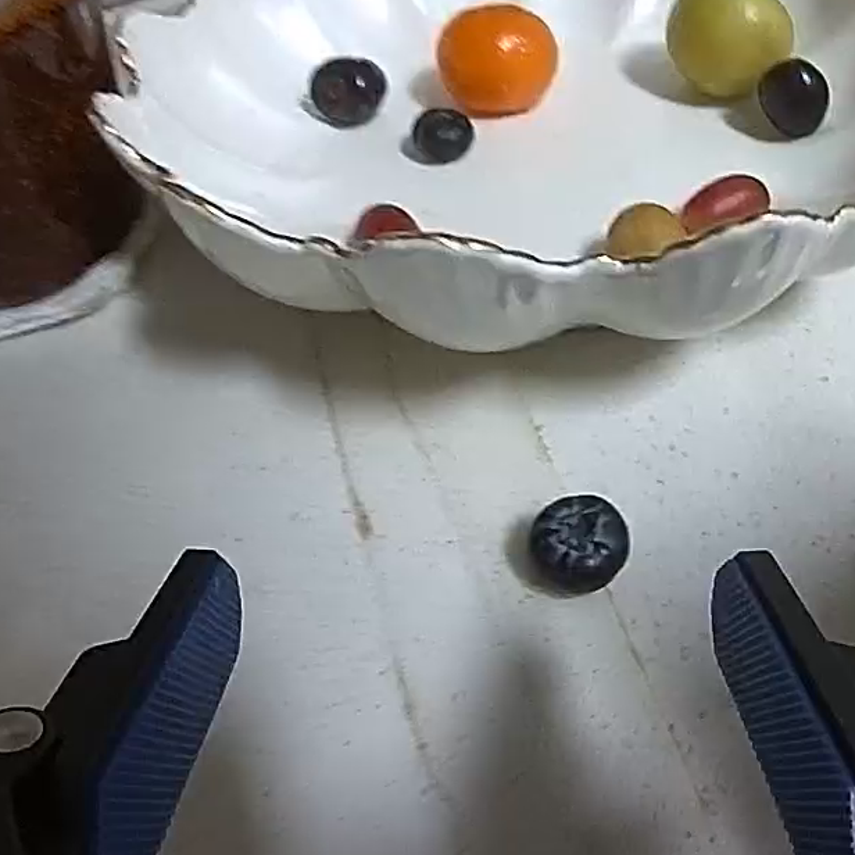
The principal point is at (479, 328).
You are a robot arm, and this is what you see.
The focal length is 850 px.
how far is the dark blueberry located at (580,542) from the camera along each axis (x right, y down, z forward)? give three numbers in meters.
(0.023, 0.043, 0.177)

